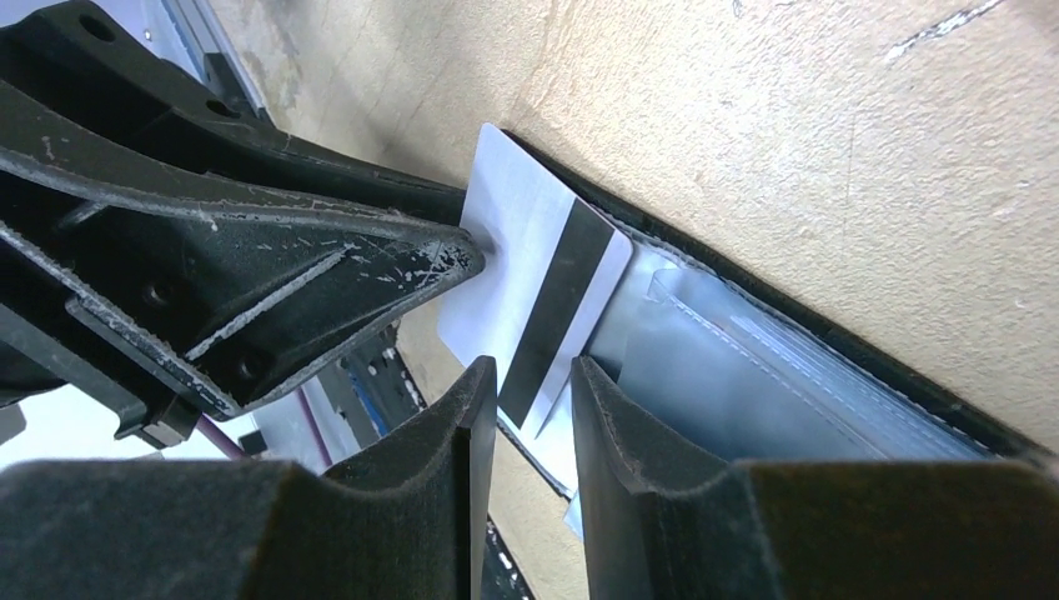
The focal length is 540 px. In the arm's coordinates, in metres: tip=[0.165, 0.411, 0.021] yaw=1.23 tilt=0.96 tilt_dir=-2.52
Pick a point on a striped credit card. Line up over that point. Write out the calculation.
Striped credit card: pixel (520, 315)
Where the gripper would land: (546, 359)
Error right in the picture ~ -0.011 m
Error up in the picture ~ 0.010 m
Picture right, in the arm's axes = (cos(yaw), sin(yaw)) = (cos(1.23), sin(1.23)) = (0.334, 0.942)
Picture up, in the arm's axes = (-sin(yaw), cos(yaw)) = (-0.942, 0.334)
Move = error right * picture right + error up * picture up = -0.011 * (0.334, 0.942) + 0.010 * (-0.942, 0.334) = (-0.013, -0.007) m
New position = tip + move = (0.165, 0.411) + (-0.013, -0.007) = (0.152, 0.404) m
Length of the move = sqrt((-0.013)**2 + (-0.007)**2) = 0.015 m
Already lined up (within 0.02 m)? 0.015 < 0.02, so yes
